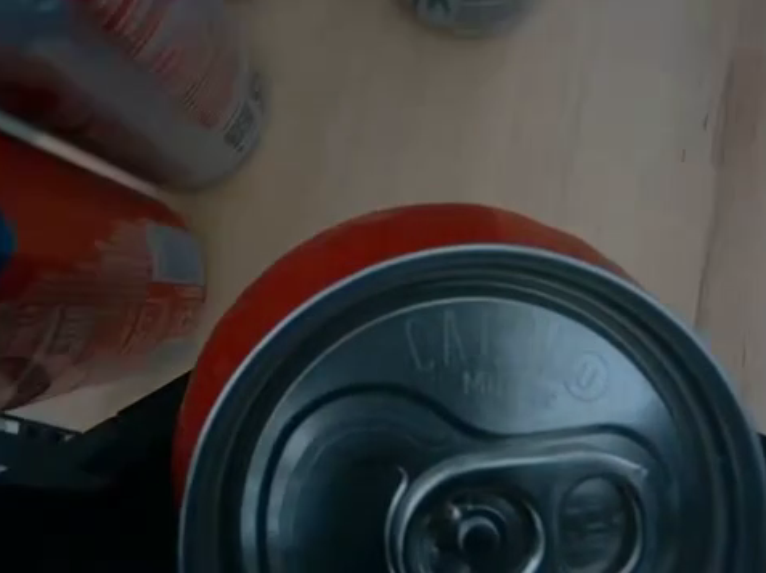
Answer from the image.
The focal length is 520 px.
Q: Do we move right or left to line up with the red-and-silver beverage can at x=21, y=267?
A: From what I can see, left.
